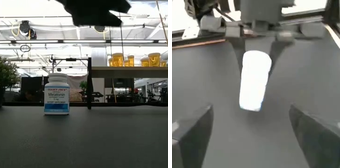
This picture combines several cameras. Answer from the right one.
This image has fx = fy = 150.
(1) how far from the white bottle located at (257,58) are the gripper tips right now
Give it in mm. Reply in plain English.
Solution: It's 128 millimeters.
